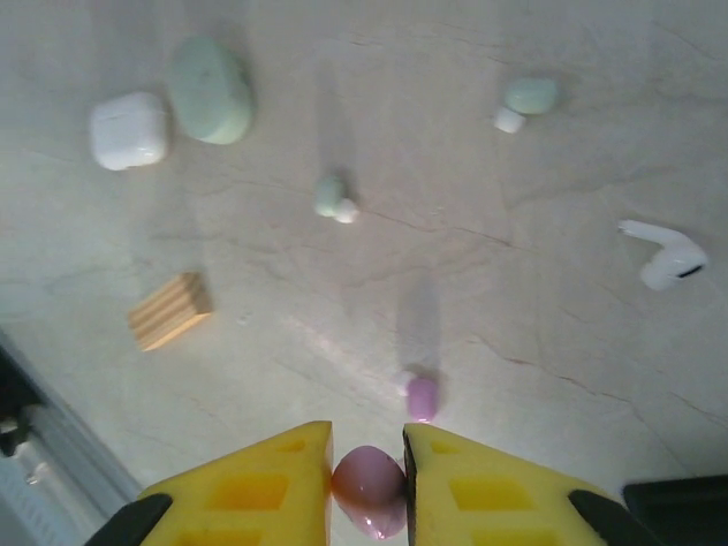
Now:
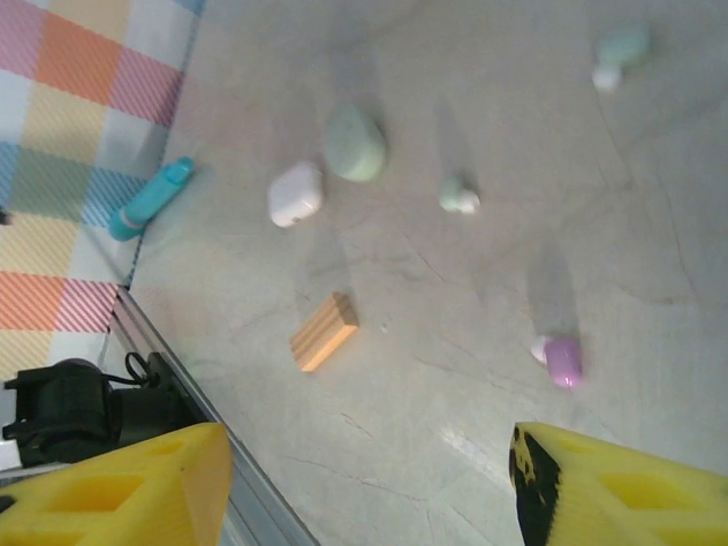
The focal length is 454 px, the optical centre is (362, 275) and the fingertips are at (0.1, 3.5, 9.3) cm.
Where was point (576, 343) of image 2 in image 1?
[434, 383]
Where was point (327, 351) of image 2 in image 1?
[175, 334]
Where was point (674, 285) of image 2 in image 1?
[526, 349]
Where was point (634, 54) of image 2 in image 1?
[539, 109]
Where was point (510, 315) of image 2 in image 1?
[377, 339]
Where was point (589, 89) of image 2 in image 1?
[488, 126]
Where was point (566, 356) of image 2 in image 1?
[425, 395]
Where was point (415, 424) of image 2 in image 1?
[271, 423]
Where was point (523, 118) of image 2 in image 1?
[417, 130]
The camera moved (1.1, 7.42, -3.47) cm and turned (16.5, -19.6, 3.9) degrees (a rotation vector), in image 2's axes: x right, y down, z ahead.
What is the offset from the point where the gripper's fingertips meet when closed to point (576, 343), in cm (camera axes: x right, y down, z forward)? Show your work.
Match in image 1: (434, 383)
Lens distortion: small
Without the rotation = (434, 383) rotated by (-16.5, 19.6, -3.9) degrees = (648, 552)
Parallax in y = 552 - 343 = 209 px
Pixels from centre = 552 - 275 = 277 px
Depth = (focal length * move down - pixels from centre * move ahead) / parallax = (454 * 7.42 - 277 * (-3.47)) / 209 = (3368.68 - (-961.19)) / 209 = 4329.87 / 209 = 20.7 cm
Right of the camera = (x - centre x) * depth / focal length = (576 - 362) * 20.7 / 454 = 9.8 cm
Down from the camera = (y - centre y) * depth / focal length = (343 - 275) * 20.7 / 454 = 3.1 cm
From the fingertips = (right, down, depth) - fingertips = (9.8, 3.1, 20.7) - (0.1, 3.5, 9.3) = (9.7, -0.4, 11.4) cm
Between the fingers? no
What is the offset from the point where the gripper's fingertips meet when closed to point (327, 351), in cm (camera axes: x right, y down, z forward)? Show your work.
Match in image 1: (175, 334)
Lens distortion: small
Without the rotation = (175, 334) rotated by (-16.5, 19.6, -3.9) degrees = (342, 475)
Parallax in y = 475 - 351 = 124 px
Pixels from centre = 475 - 275 = 200 px
Depth = (focal length * move down - pixels from centre * move ahead) / parallax = (454 * 7.42 - 200 * (-3.47)) / 124 = (3368.68 - (-694)) / 124 = 4062.68 / 124 = 32.8 cm
Right of the camera = (x - centre x) * depth / focal length = (327 - 362) * 32.8 / 454 = -2.5 cm
Down from the camera = (y - centre y) * depth / focal length = (351 - 275) * 32.8 / 454 = 5.5 cm
From the fingertips = (right, down, depth) - fingertips = (-2.5, 5.5, 32.8) - (0.1, 3.5, 9.3) = (-2.6, 2.0, 23.5) cm
Between the fingers? no
